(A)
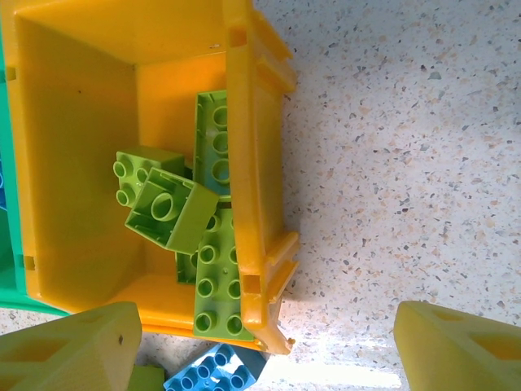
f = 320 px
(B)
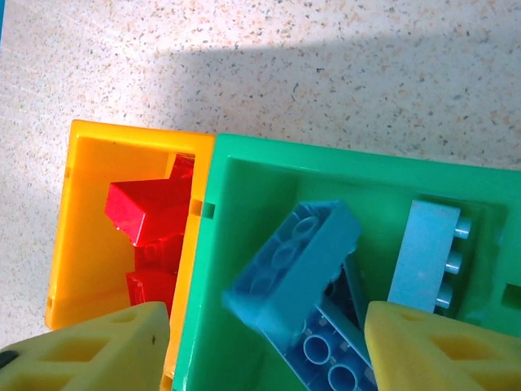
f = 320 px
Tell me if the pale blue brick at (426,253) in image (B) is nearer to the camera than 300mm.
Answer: Yes
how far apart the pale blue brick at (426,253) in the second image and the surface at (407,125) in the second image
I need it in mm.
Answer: 75
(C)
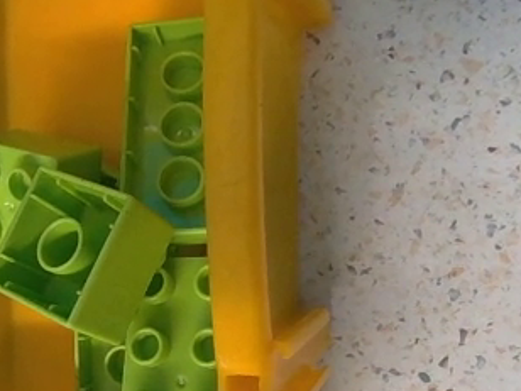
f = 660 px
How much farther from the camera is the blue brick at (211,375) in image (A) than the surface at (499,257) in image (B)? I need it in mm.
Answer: 103
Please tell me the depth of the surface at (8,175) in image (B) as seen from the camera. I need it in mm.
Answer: 425
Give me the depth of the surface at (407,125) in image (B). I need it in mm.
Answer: 176
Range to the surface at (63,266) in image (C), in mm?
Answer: 146
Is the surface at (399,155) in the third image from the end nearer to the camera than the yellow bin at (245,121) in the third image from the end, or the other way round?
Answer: yellow bin at (245,121) in the third image from the end
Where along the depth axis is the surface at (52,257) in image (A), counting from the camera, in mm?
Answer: 157
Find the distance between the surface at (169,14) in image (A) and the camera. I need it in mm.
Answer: 146
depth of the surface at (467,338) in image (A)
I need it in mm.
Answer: 67
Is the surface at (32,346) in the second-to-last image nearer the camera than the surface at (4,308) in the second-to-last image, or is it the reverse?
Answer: surface at (32,346) in the second-to-last image
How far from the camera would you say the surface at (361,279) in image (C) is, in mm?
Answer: 190
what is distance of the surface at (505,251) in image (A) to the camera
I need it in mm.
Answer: 156
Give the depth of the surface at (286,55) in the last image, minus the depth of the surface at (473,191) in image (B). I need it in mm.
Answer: 81
